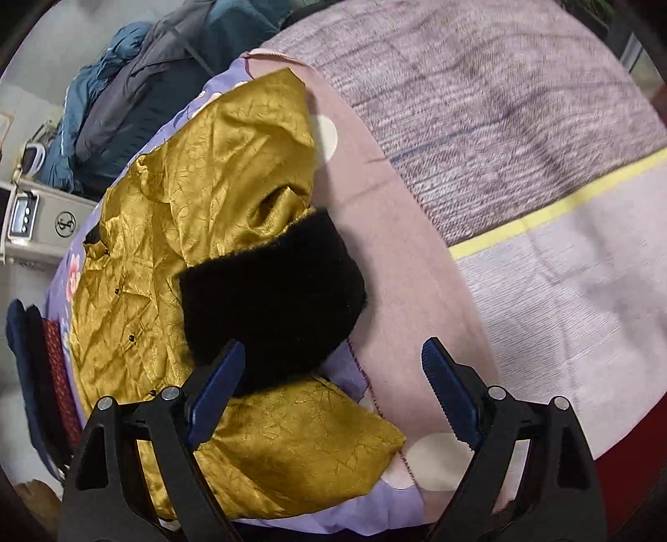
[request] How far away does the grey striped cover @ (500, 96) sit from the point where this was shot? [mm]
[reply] Estimated at 128 mm.
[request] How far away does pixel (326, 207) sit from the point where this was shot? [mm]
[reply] Estimated at 183 mm.
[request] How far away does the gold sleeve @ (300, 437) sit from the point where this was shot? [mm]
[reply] Estimated at 154 mm.
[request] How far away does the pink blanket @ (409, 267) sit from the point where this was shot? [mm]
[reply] Estimated at 156 mm.
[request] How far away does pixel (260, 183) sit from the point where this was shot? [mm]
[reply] Estimated at 169 mm.
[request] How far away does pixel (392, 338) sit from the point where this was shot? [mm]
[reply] Estimated at 157 mm.
